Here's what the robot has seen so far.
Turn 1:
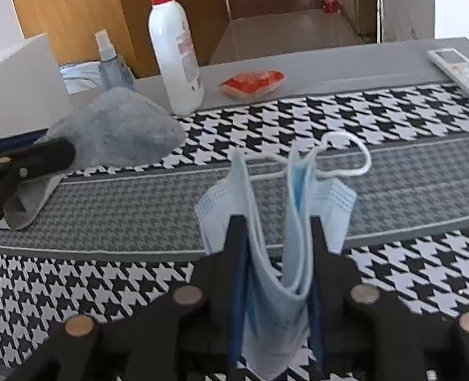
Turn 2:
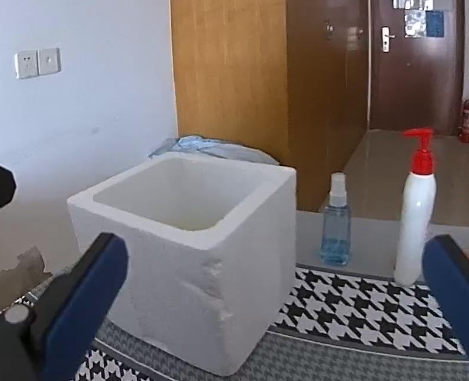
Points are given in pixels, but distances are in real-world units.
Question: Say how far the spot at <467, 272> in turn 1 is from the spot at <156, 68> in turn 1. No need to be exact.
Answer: The distance is about 1688 mm.

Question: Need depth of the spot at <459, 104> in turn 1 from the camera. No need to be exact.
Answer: Roughly 348 mm from the viewpoint.

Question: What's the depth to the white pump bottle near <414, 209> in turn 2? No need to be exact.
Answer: The depth is 366 mm.

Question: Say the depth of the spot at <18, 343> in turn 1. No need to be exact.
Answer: The spot at <18, 343> in turn 1 sits about 231 mm away.

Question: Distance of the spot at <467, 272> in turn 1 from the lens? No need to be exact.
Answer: Around 202 mm.

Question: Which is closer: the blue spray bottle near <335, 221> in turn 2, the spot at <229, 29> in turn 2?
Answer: The nearer one is the blue spray bottle near <335, 221> in turn 2.

